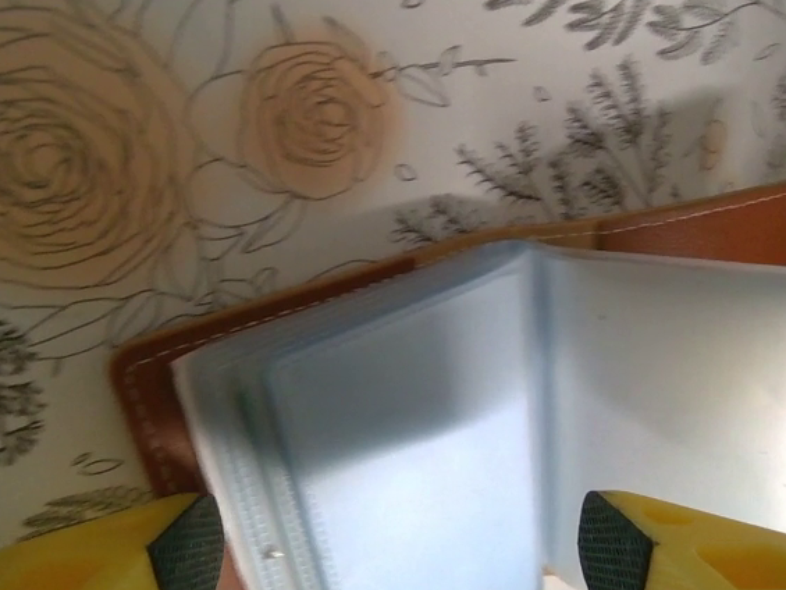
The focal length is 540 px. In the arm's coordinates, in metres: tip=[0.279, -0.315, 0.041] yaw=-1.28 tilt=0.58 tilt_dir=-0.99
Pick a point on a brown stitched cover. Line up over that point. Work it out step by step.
Brown stitched cover: pixel (751, 238)
Going straight down, the gripper lands at: (367, 484)
Error right in the picture ≈ 0.104 m
Error up in the picture ≈ 0.039 m
Picture right, in the arm's axes = (cos(yaw), sin(yaw)) = (cos(-1.28), sin(-1.28)) = (0.287, -0.958)
Picture up, in the arm's axes = (-sin(yaw), cos(yaw)) = (0.958, 0.287)
Move = error right × picture right + error up × picture up = 0.104 × (0.287, -0.958) + 0.039 × (0.958, 0.287) = (0.067, -0.088) m
Target = tip + move = (0.279, -0.315) + (0.067, -0.088) = (0.346, -0.403) m
Distance to move = √(0.067² + (-0.088)²) = 0.111 m
Lined up before moving (within 0.02 m)? 0.111 ≥ 0.02, so no
